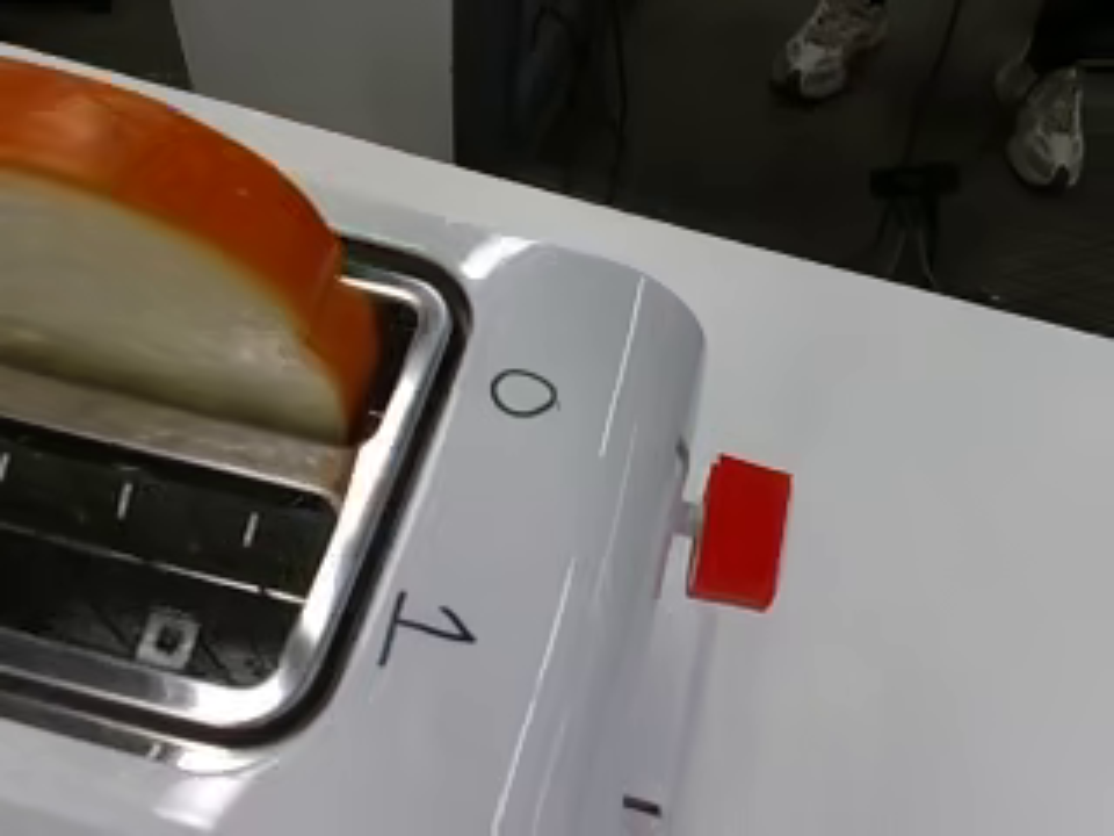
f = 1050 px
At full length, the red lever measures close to 33 millimeters.
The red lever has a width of 17 millimeters.
